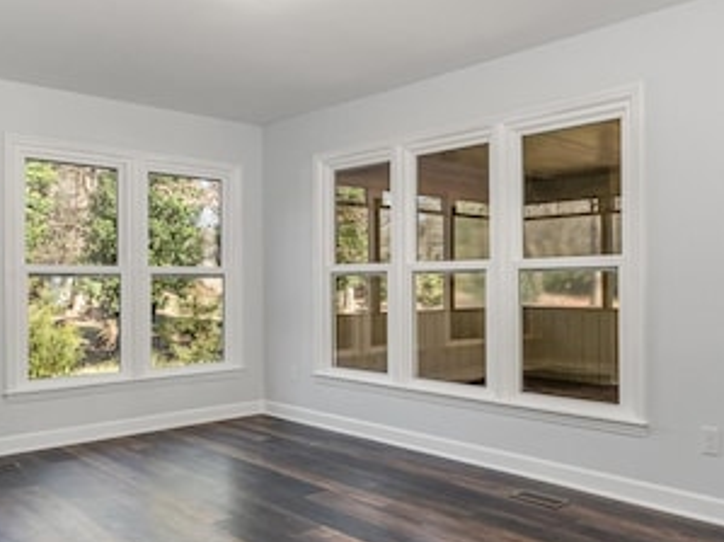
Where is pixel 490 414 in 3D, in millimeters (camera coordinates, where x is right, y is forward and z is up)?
(818, 4294, -908)

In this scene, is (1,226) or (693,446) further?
(1,226)

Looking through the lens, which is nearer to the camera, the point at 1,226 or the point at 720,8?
the point at 720,8

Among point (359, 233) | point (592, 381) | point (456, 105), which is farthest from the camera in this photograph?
point (359, 233)

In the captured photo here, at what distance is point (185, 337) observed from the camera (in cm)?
573

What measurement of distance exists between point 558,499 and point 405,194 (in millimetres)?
2310

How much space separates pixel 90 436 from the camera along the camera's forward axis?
5.08 meters

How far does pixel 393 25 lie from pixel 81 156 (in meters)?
2.66

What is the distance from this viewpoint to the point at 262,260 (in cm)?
612

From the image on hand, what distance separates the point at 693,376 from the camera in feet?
11.0

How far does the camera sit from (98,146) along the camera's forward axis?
5.20m

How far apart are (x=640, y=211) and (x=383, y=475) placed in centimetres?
211

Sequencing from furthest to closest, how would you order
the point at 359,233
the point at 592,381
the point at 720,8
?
the point at 359,233, the point at 592,381, the point at 720,8

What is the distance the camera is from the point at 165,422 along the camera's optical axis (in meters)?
5.47

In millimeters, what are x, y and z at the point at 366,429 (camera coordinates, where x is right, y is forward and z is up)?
(48, 5111, -1182)

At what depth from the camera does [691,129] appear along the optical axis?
133 inches

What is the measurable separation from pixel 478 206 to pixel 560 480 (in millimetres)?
1774

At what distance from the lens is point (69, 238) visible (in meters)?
5.13

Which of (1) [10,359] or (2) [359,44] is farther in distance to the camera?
(1) [10,359]

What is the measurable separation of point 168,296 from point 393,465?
2415 mm

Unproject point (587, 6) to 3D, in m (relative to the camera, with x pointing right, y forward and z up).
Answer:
(1.14, 3.44, 1.34)

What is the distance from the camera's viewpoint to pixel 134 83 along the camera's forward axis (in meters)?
4.85

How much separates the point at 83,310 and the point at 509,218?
10.4ft
